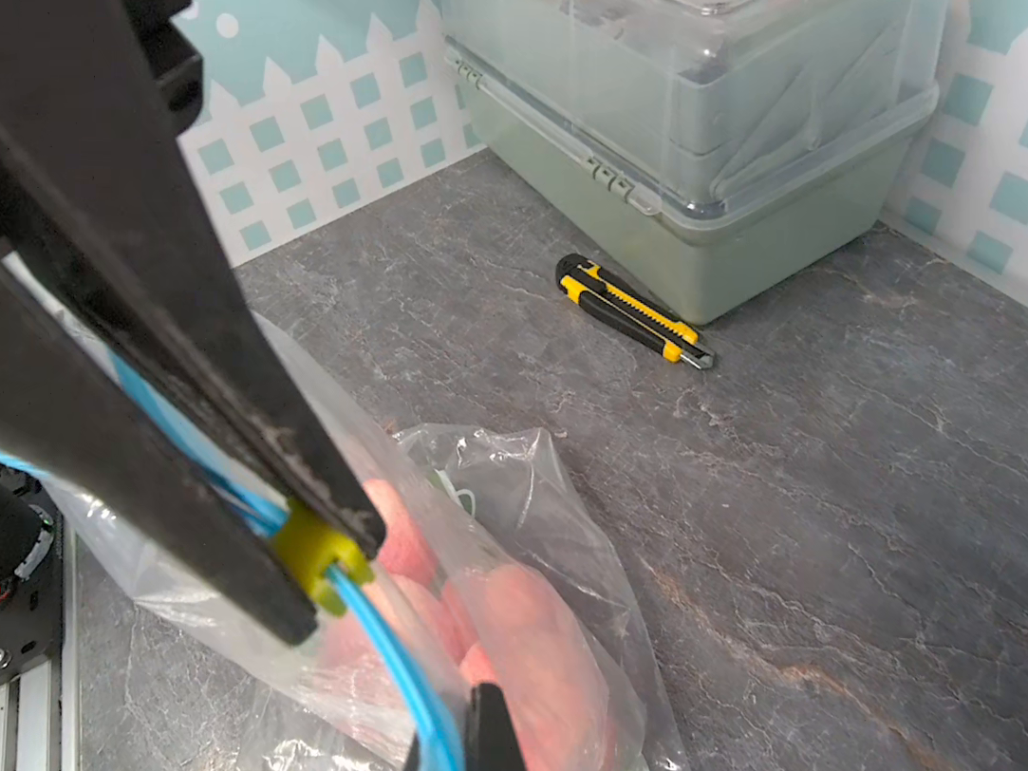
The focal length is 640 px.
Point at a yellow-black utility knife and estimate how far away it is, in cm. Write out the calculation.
Pixel: (592, 288)
Edges: (557, 266), (712, 364)
Size in the image = √((712 − 557)² + (364 − 266)²) = 183 px
True size ≈ 15.4 cm
Depth = focal length × true size / size in the image = 640 × 15.4 / 183 = 53.9 cm
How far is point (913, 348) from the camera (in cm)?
46.0
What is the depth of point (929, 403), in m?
0.432
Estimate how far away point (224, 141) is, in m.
0.690
